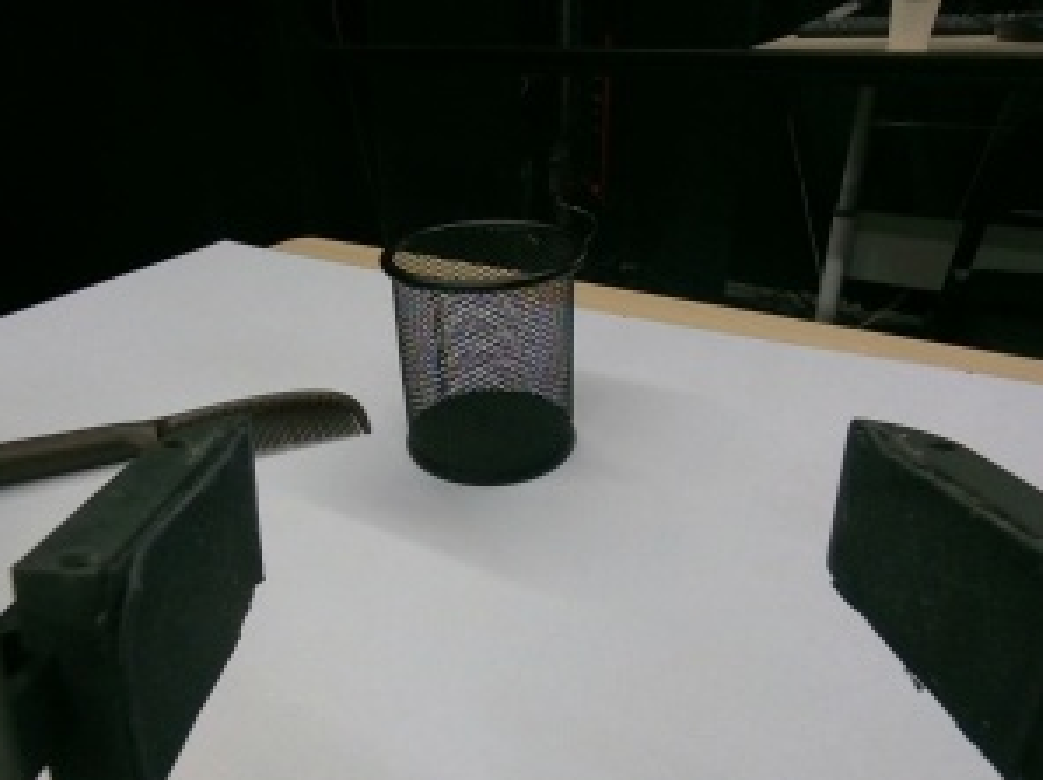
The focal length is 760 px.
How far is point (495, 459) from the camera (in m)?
0.342
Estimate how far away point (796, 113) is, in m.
1.860
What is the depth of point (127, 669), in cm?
6.7
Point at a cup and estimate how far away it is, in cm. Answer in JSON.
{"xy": [491, 309], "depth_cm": 30.4}
